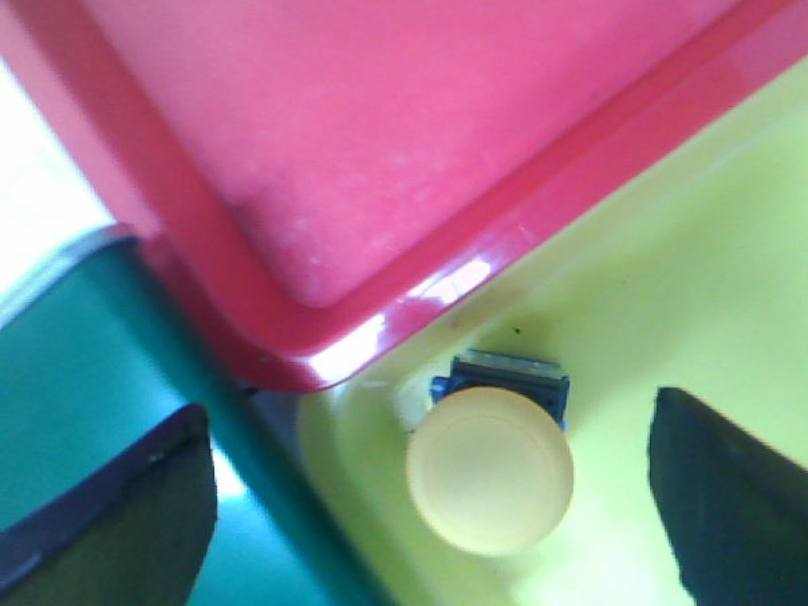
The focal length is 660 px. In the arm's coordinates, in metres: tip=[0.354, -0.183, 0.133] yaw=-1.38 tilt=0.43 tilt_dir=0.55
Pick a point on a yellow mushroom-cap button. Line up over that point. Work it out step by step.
Yellow mushroom-cap button: at (489, 457)
Where the gripper would land: (466, 412)
Offset right in the picture ≈ 0.005 m
Offset up in the picture ≈ -0.010 m
Picture right, in the arm's axes = (cos(yaw), sin(yaw)) = (cos(-1.38), sin(-1.38)) = (0.190, -0.982)
Picture up, in the arm's axes = (-sin(yaw), cos(yaw)) = (0.982, 0.190)
Move = offset right × picture right + offset up × picture up = 0.005 × (0.190, -0.982) + (-0.010) × (0.982, 0.190) = (-0.009, -0.007) m
New position = tip + move = (0.354, -0.183) + (-0.009, -0.007) = (0.345, -0.190) m
Length of the move = √((-0.009)² + (-0.007)²) = 0.011 m
Lined up already (within 0.02 m)? 0.011 < 0.02, so yes
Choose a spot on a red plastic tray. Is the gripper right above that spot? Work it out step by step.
Red plastic tray: at (331, 144)
Where the gripper would land: (466, 412)
Offset right in the picture ≈ -0.053 m
Offset up in the picture ≈ 0.081 m
Picture right, in the arm's axes = (cos(yaw), sin(yaw)) = (cos(-1.38), sin(-1.38)) = (0.190, -0.982)
Picture up, in the arm's axes = (-sin(yaw), cos(yaw)) = (0.982, 0.190)
Move = offset right × picture right + offset up × picture up = -0.053 × (0.190, -0.982) + 0.081 × (0.982, 0.190) = (0.069, 0.067) m
New position = tip + move = (0.354, -0.183) + (0.069, 0.067) = (0.423, -0.116) m
Length of the move = √(0.069² + 0.067²) = 0.096 m
Lined up (within 0.02 m)? 0.096 ≥ 0.02, so no
